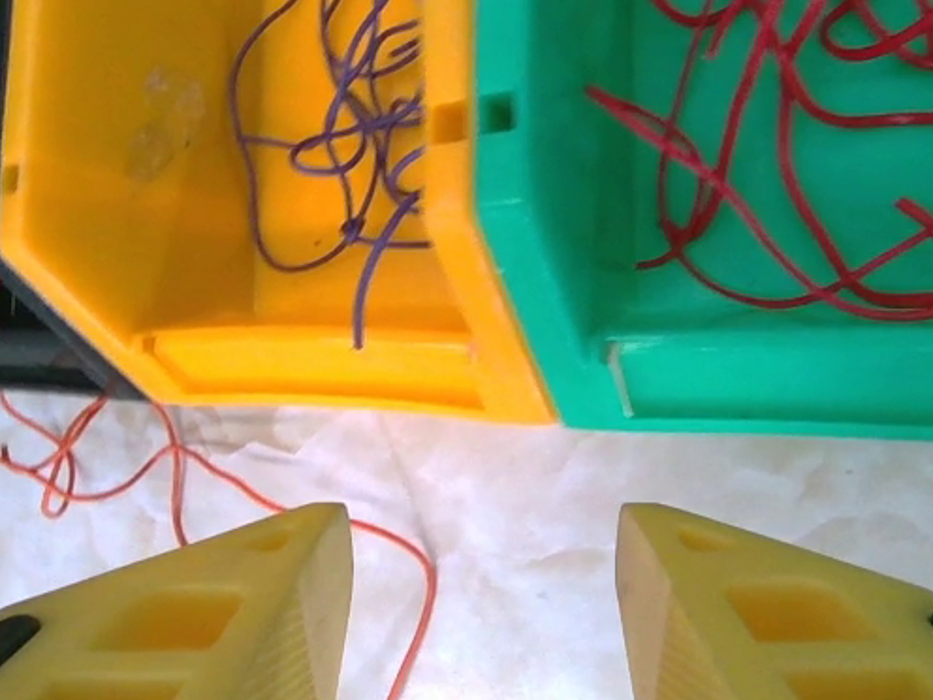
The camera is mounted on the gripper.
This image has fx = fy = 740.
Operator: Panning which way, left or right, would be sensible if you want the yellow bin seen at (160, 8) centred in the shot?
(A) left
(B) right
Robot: A
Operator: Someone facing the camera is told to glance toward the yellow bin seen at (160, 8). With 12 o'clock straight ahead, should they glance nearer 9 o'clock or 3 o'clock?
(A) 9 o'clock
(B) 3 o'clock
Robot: B
